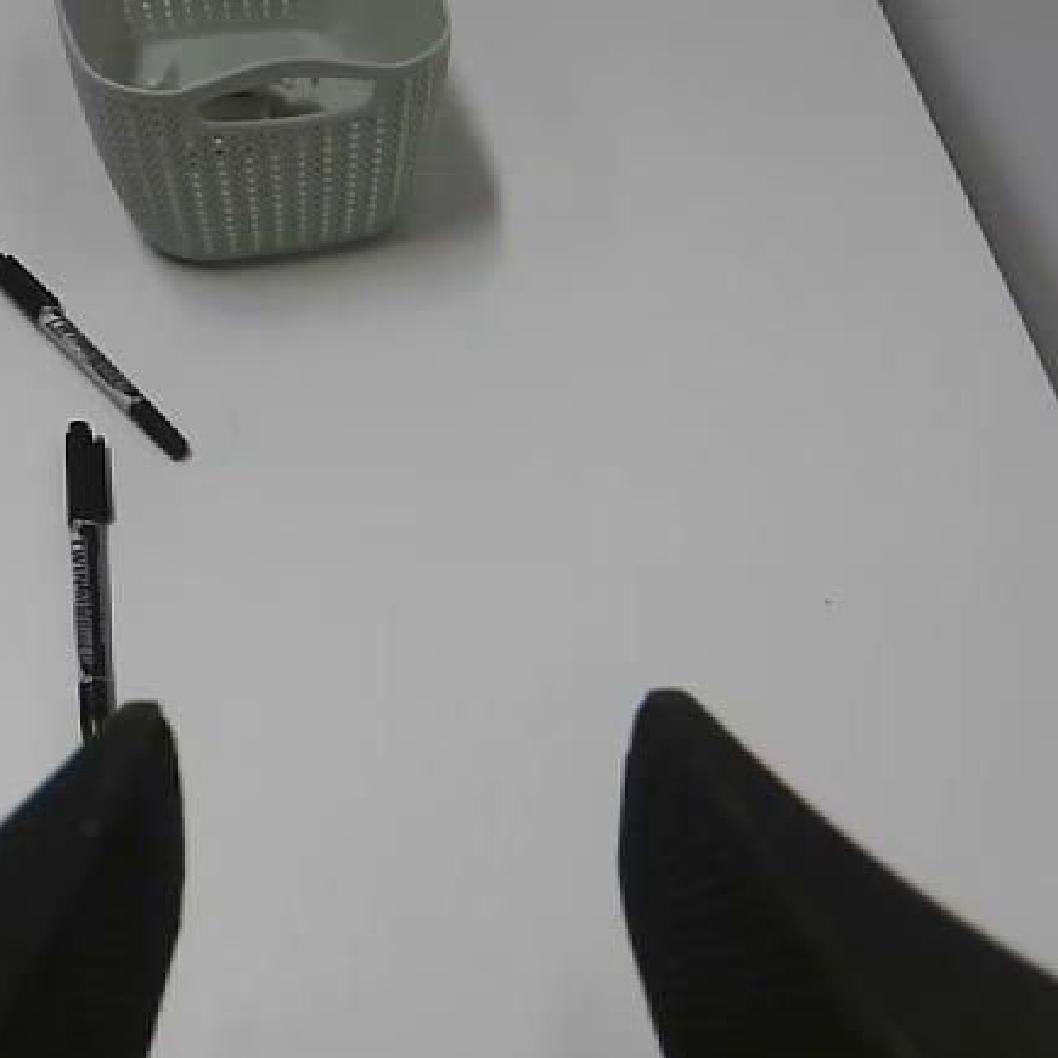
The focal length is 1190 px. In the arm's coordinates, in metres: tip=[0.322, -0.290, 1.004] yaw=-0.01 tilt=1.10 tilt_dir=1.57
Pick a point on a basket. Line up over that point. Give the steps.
Basket: pixel (261, 127)
Where the gripper would land: below the image
Gap right in the image ~ -0.050 m
Gap up in the image ~ 0.347 m
Image right, in the arm's axes = (cos(yaw), sin(yaw)) = (cos(-0.01), sin(-0.01)) = (1.000, -0.010)
Image up, in the arm's axes = (-sin(yaw), cos(yaw)) = (0.010, 1.000)
Move = gap right * image right + gap up * image up = -0.050 * (1.000, -0.010) + 0.347 * (0.010, 1.000) = (-0.047, 0.347) m
Target = tip + move = (0.322, -0.290) + (-0.047, 0.347) = (0.275, 0.057) m
Length of the move = sqrt((-0.047)**2 + 0.347**2) = 0.350 m
Lined up to begin with (within 0.02 m)? 0.350 >= 0.02, so no
